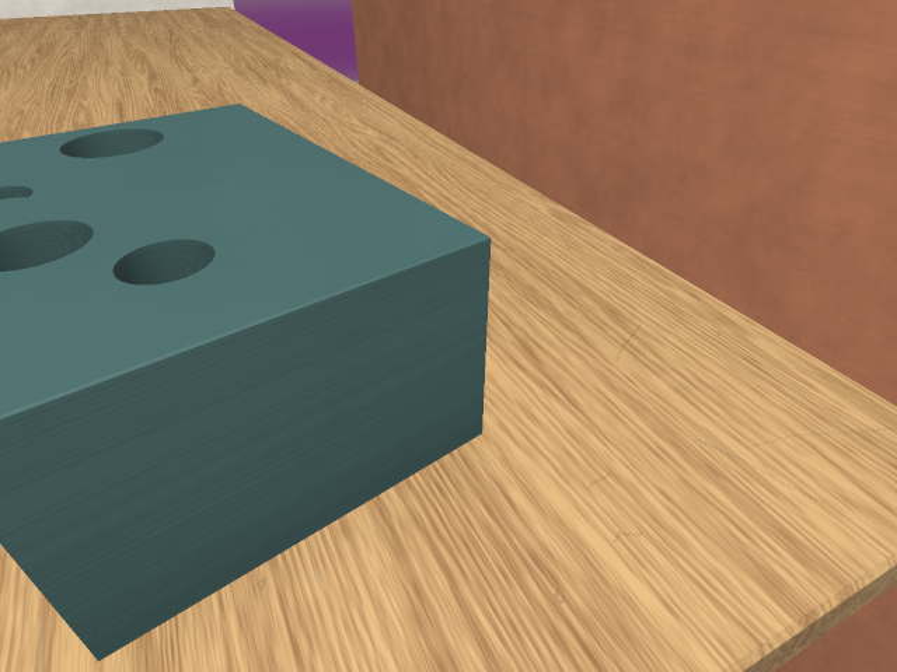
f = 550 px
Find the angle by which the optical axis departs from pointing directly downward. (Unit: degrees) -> 54°
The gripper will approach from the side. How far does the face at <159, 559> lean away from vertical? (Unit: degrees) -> 0°
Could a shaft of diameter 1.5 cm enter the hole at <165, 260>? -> yes
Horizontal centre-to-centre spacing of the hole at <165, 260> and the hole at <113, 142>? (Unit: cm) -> 11.1 cm
